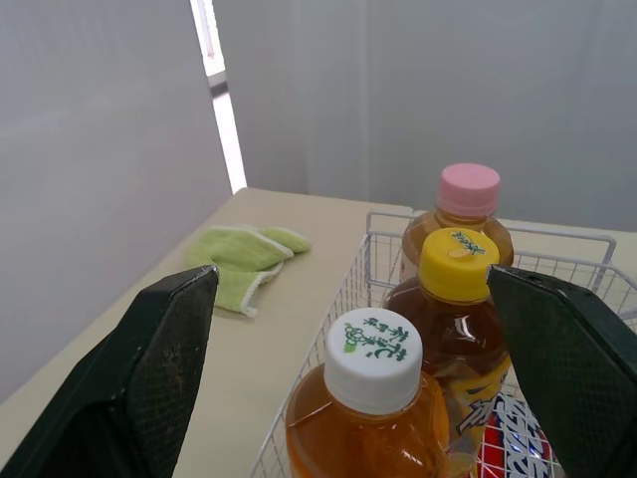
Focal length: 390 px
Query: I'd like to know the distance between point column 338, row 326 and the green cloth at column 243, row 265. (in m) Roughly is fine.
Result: 0.46 m.
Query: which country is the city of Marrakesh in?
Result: Marrakesh is in Morocco.
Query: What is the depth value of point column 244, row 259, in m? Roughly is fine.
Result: 0.58 m.
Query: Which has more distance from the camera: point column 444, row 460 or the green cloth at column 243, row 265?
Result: The green cloth at column 243, row 265.
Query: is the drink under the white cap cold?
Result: Can't tell, a photo doesn't show the drink's temperature.
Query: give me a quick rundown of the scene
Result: A wire basket on a pale tabletop holds bottled drinks with white, yellow and pink caps, plus something with a red, white and blue pattern. A light green cloth lies on the table to the left, with plain grey panels behind. Two black gripper fingers come in from the sides of the frame.
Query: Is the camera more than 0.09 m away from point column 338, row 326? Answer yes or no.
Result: Yes.
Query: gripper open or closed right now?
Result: It's open, with a wide gap between the two black fingers.
